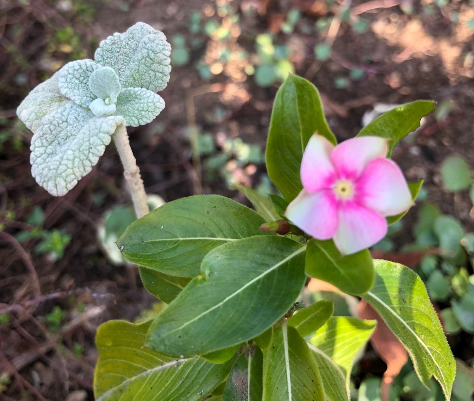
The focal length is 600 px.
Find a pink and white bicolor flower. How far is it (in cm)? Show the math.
Position in the image: (348, 192)
Opposite edges: (311, 235), (388, 141)
Span in the image = √((388 - 311)² + (235 - 141)²) = 122 px
Actual span ≈ 3.8 cm
Depth = focal length · actual span / span in the image = 600 · 3.8 / 122 = 18.7 cm
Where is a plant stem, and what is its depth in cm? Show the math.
Position in the image: (131, 172)
Opposite edges: (119, 127), (143, 215)
Span in the image = √((143 - 119)² + (215 - 127)²) = 91 px
Actual span ≈ 3.5 cm
Depth = focal length · actual span / span in the image = 600 · 3.5 / 91 = 23.1 cm
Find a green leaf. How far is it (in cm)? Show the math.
Position in the image: (232, 297)
Opposite edges: (155, 350), (304, 247)
Span in the image = √((304 - 155)² + (350 - 247)²) = 181 px
Actual span ≈ 6.1 cm
Depth = focal length · actual span / span in the image = 600 · 6.1 / 181 = 20.2 cm
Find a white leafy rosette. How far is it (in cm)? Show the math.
Position in the image: (94, 104)
Opposite edges: (32, 173), (163, 33)
Span in the image = √((163 - 32)² + (173 - 33)²) = 192 px
Actual span ≈ 6.5 cm
Depth = focal length · actual span / span in the image = 600 · 6.5 / 192 = 20.3 cm
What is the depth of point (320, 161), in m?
0.19
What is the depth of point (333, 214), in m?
0.19
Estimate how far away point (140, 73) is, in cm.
21.0
